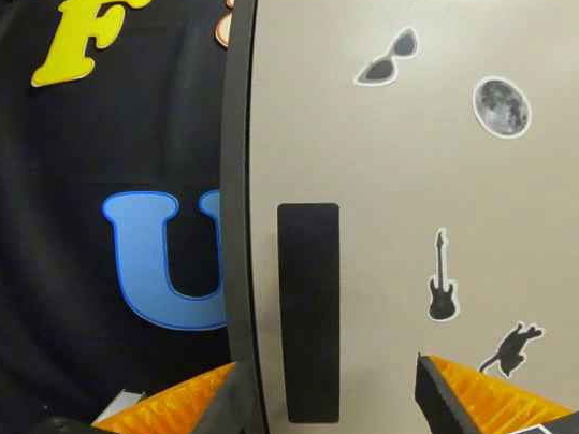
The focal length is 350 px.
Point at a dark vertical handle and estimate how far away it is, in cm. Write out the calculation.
Location: (308, 313)
Endpoints: (280, 313), (339, 313)
Size in pixels = 339 - 280 = 59 px
True size ≈ 3.6 cm
Distance = focal length * true size / size in pixels = 350 * 3.6 / 59 = 21.4 cm
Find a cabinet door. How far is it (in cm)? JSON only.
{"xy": [450, 243], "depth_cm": 21.1}
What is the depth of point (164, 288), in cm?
65.3
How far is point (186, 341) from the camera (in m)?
0.659
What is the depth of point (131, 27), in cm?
65.5
